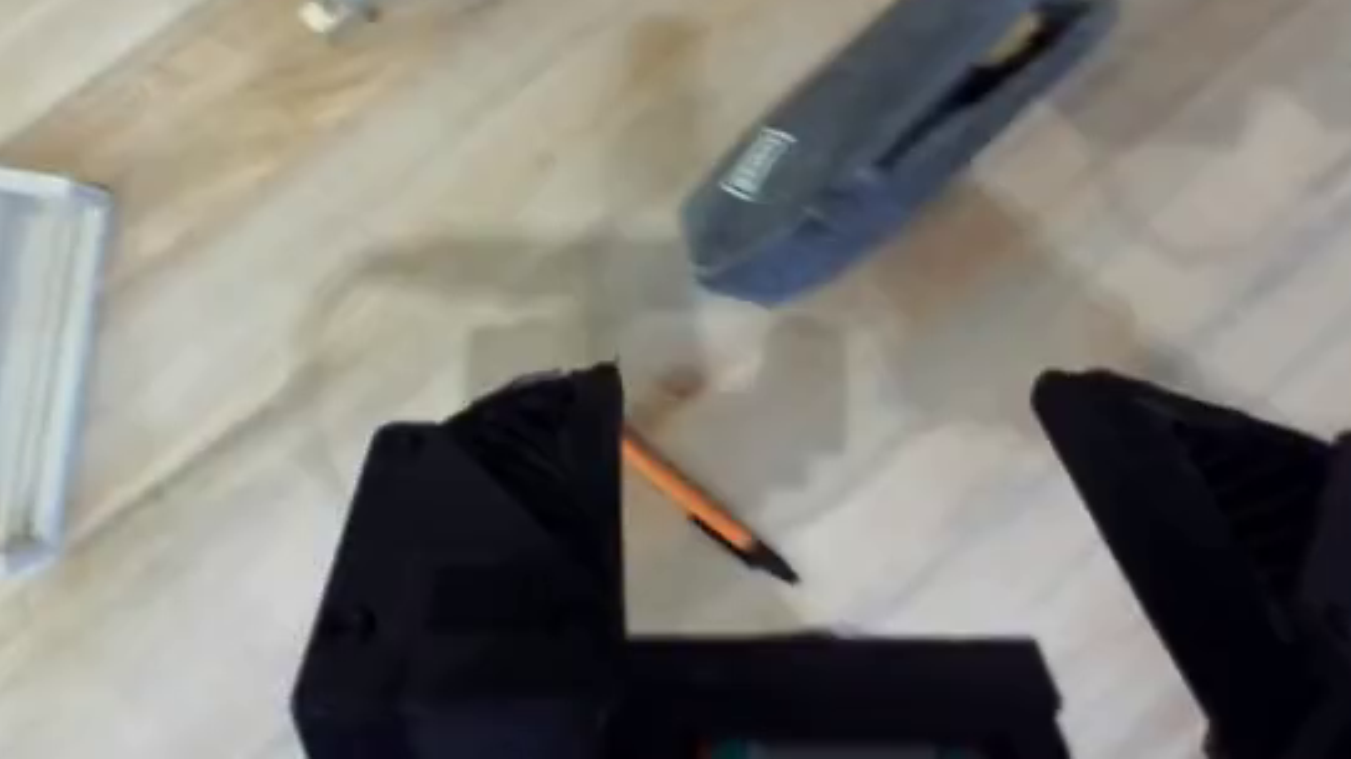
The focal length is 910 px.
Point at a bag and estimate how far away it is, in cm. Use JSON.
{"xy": [906, 113], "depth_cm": 39.2}
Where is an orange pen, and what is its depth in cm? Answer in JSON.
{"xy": [705, 516], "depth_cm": 46.4}
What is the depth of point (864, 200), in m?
0.39
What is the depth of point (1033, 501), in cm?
48.6
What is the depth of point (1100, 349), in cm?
49.2
